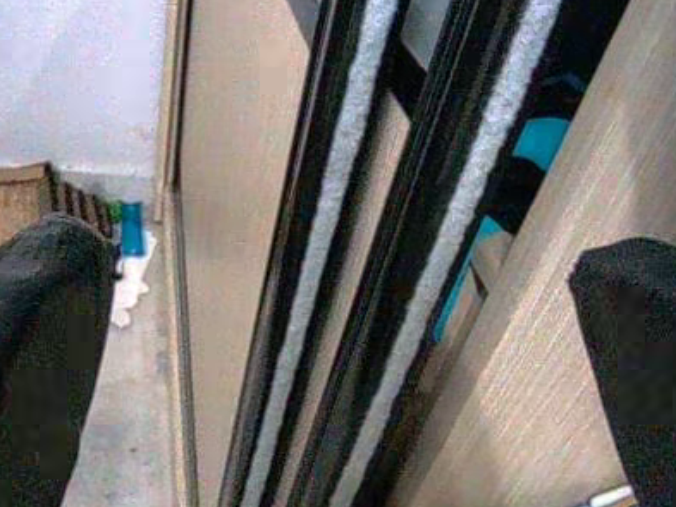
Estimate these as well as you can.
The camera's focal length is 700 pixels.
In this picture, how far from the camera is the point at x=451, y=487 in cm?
Roughly 54.9 cm.
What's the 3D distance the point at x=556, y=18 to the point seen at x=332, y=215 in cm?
Roughly 14.9 cm.
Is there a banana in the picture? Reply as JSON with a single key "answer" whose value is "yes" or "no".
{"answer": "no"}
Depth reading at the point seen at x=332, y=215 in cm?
Roughly 33.7 cm.
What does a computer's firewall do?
It monitors and filters network traffic to block unwanted connections.
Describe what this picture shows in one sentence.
Two dark gripper fingers frame a view of light wood-look panels and black strips with fuzzy grey lines, with a pale wall, a grey floor and a few items in the background on the left.
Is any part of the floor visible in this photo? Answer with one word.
Yes
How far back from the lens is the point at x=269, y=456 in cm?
Roughly 46.3 cm.
